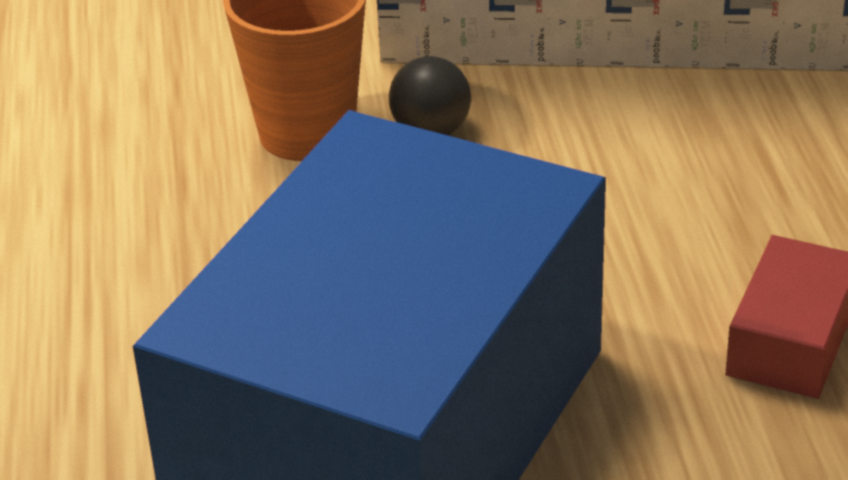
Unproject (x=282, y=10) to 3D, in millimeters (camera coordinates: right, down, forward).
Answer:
(-68, -110, 921)

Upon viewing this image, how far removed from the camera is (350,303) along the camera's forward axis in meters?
0.69

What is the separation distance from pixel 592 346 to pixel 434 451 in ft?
0.51

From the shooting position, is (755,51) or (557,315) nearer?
(557,315)

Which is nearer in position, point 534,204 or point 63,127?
point 534,204

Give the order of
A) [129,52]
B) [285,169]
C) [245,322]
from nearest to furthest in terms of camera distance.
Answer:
[245,322], [285,169], [129,52]

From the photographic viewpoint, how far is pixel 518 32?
3.157 feet

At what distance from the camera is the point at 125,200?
897 millimetres

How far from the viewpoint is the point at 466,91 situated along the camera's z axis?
0.91m

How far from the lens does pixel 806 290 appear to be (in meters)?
0.79

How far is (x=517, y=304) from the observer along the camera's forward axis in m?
0.69

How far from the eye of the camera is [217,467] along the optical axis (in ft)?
2.28

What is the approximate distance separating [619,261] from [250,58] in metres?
0.19

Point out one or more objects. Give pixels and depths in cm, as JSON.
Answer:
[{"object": "cup", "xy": [298, 67], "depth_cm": 87.5}, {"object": "block", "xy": [791, 317], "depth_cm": 77.2}]

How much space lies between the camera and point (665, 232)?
0.86 metres

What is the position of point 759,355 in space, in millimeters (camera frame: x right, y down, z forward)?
(135, 47, 773)

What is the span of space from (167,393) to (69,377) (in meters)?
0.13

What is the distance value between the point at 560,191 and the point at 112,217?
247 mm
